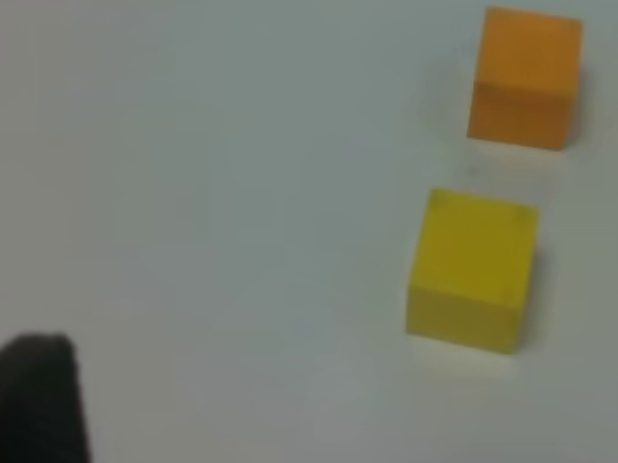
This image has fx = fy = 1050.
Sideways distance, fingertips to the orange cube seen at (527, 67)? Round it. Right: 6 cm
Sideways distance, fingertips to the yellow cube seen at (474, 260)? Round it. Right: 3 cm
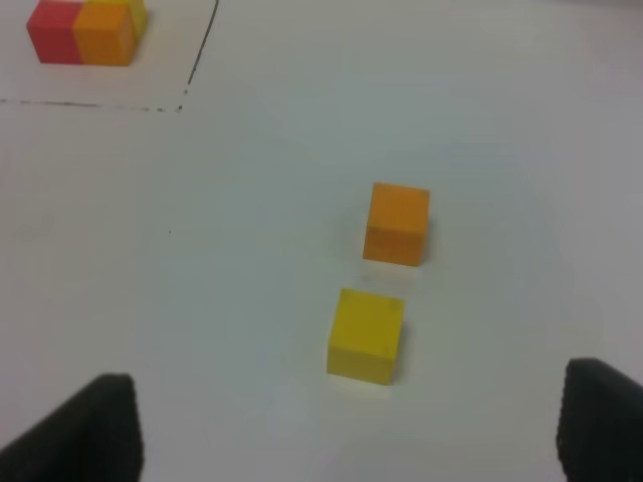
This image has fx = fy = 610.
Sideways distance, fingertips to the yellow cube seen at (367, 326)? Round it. Right: 3 cm
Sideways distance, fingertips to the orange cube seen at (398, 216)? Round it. Right: 6 cm
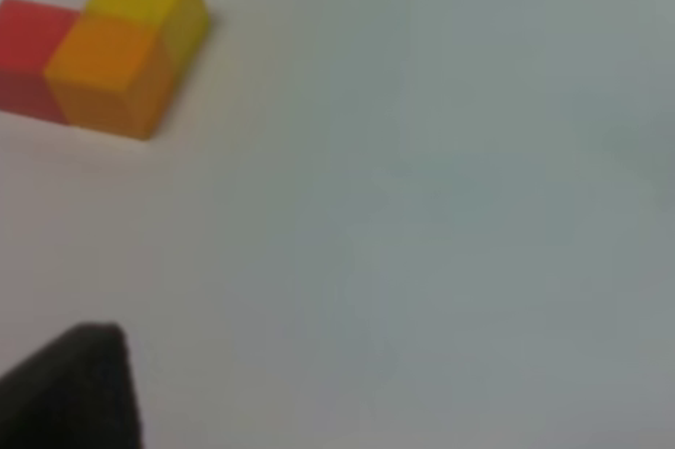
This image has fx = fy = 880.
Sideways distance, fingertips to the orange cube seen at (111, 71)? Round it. Left: 15 cm
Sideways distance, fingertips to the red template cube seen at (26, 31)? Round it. Left: 20 cm
